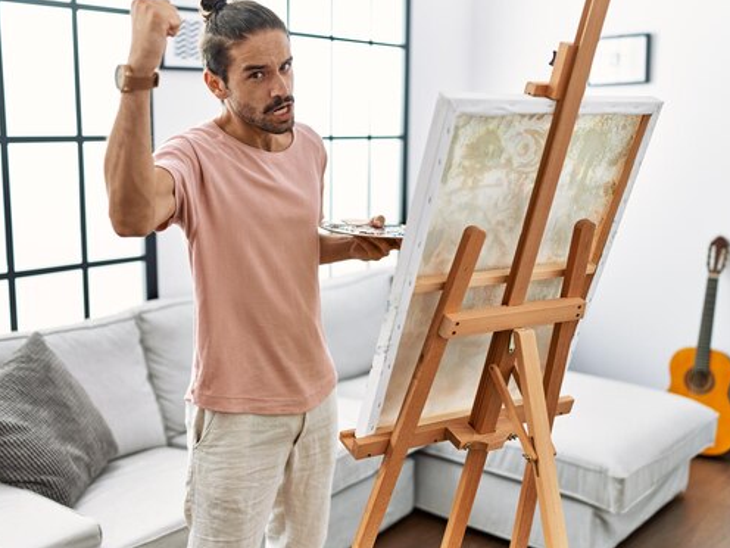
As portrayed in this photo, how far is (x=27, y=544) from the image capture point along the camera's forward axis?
1932 millimetres

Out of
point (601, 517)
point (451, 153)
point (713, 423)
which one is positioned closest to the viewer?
point (451, 153)

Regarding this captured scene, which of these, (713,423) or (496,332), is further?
(713,423)

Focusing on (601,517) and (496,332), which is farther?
(601,517)

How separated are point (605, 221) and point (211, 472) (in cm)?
90

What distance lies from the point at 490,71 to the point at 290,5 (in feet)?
4.42

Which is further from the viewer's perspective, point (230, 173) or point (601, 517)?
point (601, 517)

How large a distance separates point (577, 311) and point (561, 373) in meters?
0.13

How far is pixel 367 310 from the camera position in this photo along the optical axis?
144 inches

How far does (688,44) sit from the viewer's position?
12.9 feet

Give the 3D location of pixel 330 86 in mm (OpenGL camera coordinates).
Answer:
(-153, 828, -3932)

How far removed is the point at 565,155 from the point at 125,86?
31.0 inches

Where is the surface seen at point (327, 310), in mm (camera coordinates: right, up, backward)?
(-146, -140, -3444)

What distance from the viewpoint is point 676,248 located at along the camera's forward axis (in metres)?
4.04

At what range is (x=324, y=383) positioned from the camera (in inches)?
65.3

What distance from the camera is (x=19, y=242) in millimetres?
2802

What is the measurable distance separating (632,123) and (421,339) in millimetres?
601

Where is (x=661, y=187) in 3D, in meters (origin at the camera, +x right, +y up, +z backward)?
(1.33, 0.39, -4.06)

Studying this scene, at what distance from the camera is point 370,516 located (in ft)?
5.07

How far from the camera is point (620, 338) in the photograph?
4.25 metres

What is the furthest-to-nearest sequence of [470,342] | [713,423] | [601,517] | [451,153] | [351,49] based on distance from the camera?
[351,49]
[713,423]
[601,517]
[470,342]
[451,153]

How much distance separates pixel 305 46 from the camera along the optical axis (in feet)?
12.4

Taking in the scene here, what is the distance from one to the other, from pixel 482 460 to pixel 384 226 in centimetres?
48
